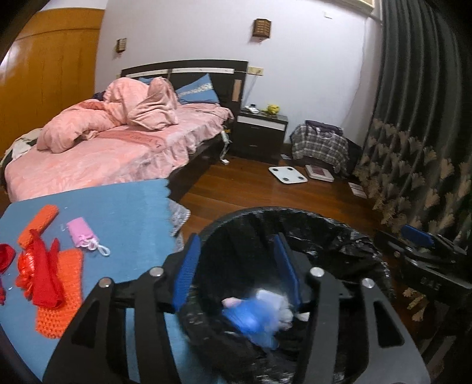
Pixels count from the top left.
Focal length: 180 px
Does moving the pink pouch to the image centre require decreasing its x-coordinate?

no

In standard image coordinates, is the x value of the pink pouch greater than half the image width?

no

